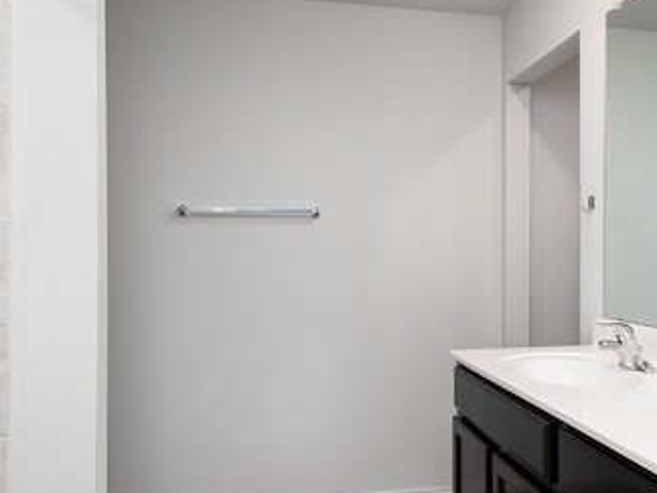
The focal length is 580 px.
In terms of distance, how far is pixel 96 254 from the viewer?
1.72 metres

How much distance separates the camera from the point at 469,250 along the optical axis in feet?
9.11

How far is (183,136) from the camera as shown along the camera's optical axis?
8.77 feet

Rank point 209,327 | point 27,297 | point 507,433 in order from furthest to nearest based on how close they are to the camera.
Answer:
point 209,327, point 27,297, point 507,433

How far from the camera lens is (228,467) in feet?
8.75

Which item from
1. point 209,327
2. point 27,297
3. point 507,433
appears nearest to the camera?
point 507,433

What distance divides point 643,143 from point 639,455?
1172 millimetres

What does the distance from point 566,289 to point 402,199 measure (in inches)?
38.3

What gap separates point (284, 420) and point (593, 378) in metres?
1.52

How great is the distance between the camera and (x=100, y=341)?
176 cm

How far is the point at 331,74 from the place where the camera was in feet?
8.97

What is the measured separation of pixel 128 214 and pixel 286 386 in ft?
3.39

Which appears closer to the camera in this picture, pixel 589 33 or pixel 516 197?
pixel 589 33

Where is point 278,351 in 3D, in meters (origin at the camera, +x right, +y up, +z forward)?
(-0.21, -0.49, 2.70)

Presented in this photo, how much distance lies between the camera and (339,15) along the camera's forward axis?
9.01 feet

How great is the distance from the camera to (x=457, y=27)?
279 cm

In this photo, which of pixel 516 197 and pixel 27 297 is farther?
pixel 516 197

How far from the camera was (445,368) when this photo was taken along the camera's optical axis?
276 centimetres

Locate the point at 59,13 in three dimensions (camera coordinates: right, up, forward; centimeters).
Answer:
(-72, 64, 172)

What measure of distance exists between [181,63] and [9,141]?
1.12 m

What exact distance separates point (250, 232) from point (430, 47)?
1235 millimetres

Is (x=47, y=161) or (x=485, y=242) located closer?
(x=47, y=161)

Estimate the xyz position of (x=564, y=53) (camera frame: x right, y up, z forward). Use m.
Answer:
(0.96, 0.78, 2.25)
